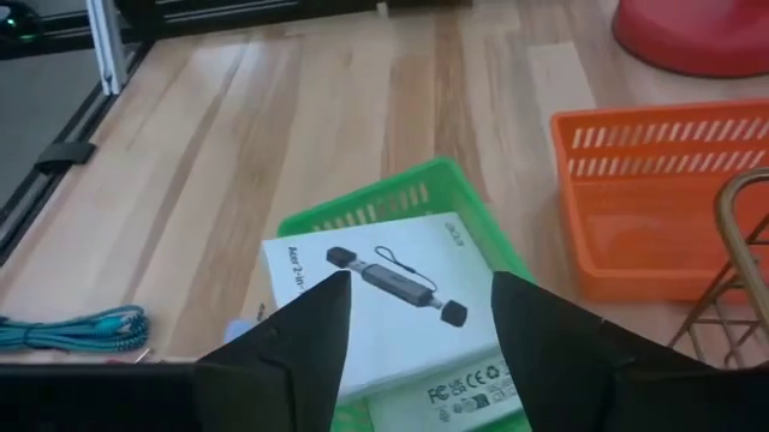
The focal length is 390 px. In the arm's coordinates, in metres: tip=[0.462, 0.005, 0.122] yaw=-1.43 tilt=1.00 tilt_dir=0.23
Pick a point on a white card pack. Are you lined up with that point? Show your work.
White card pack: pixel (385, 318)
Spot straight below the gripper: (434, 357)
Error right in the picture ≈ -0.021 m
Error up in the picture ≈ 0.018 m
Picture right, in the arm's axes = (cos(yaw), sin(yaw)) = (cos(-1.43), sin(-1.43)) = (0.140, -0.990)
Picture up, in the arm's axes = (-sin(yaw), cos(yaw)) = (0.990, 0.140)
Move = error right · picture right + error up · picture up = -0.021 · (0.140, -0.990) + 0.018 · (0.990, 0.140) = (0.015, 0.023) m
Target = tip + move = (0.462, 0.005) + (0.015, 0.023) = (0.477, 0.028) m
Length of the move = √(0.015² + 0.023²) = 0.027 m
Lined up (within 0.02 m)? 0.027 ≥ 0.02, so no
